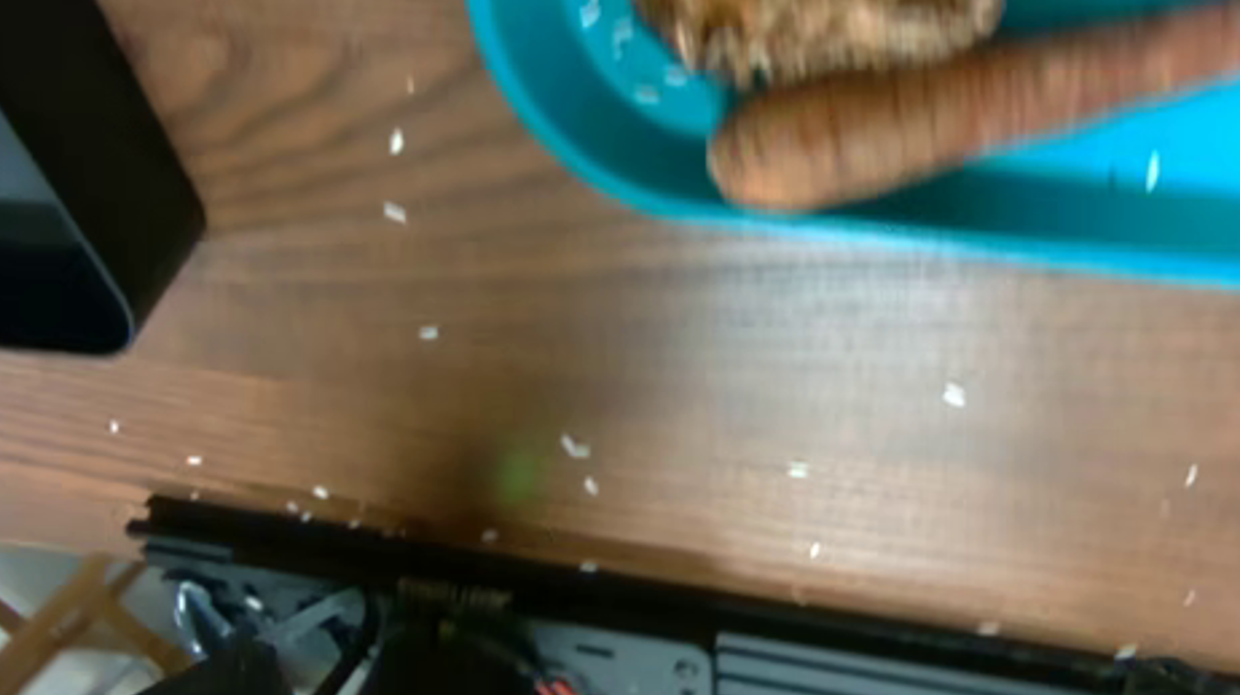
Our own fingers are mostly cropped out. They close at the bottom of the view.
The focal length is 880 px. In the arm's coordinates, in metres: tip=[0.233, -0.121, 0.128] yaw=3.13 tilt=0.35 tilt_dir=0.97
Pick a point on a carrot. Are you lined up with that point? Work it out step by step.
Carrot: at (828, 140)
Spot straight below the gripper: (815, 186)
Gap right in the picture: about 0.001 m
Gap up in the picture: about 0.010 m
Picture right, in the arm's axes = (cos(yaw), sin(yaw)) = (cos(3.13), sin(3.13)) = (-1.000, 0.012)
Picture up, in the arm's axes = (-sin(yaw), cos(yaw)) = (-0.012, -1.000)
Move = gap right * picture right + gap up * picture up = 0.001 * (-1.000, 0.012) + 0.010 * (-0.012, -1.000) = (-0.001, -0.010) m
Goal = tip + move = (0.233, -0.121) + (-0.001, -0.010) = (0.232, -0.131) m
Distance to move = sqrt((-0.001)^2 + (-0.010)^2) = 0.010 m
Lined up (within 0.02 m)? 0.010 < 0.02, so yes
